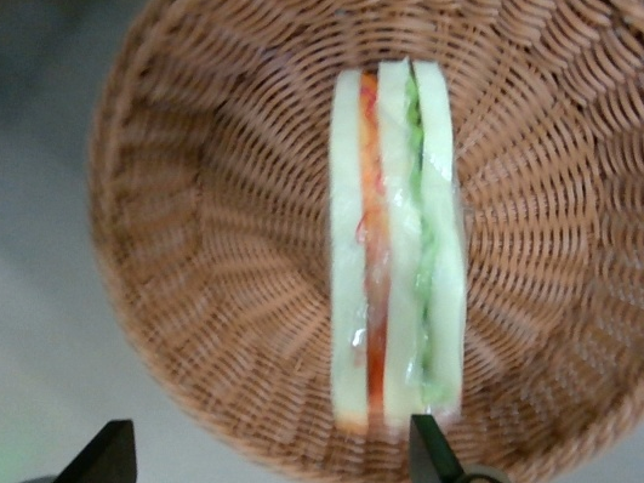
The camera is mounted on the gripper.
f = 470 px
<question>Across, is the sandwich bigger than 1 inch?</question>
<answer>yes</answer>
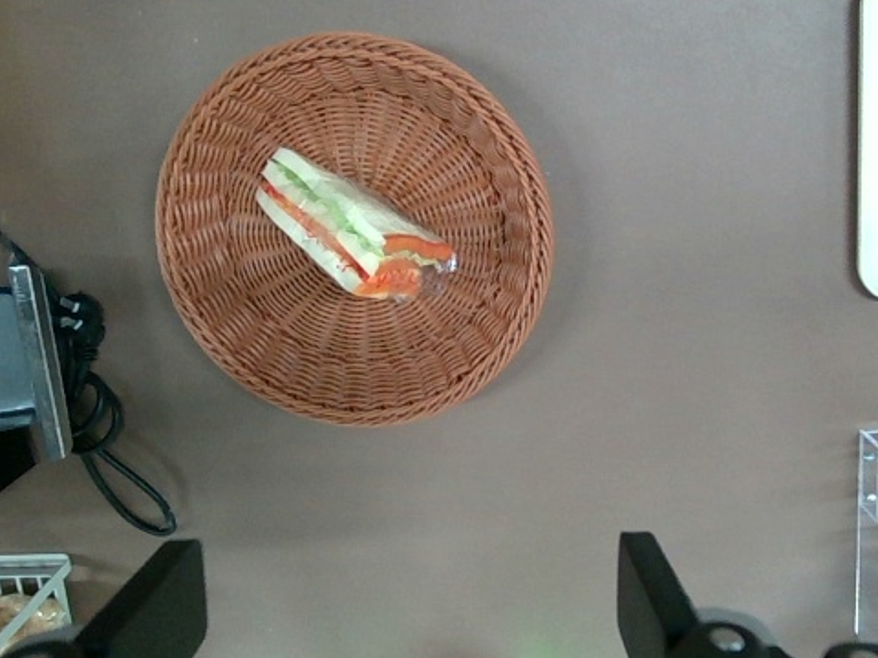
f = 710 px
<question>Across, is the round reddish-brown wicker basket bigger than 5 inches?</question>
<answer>yes</answer>
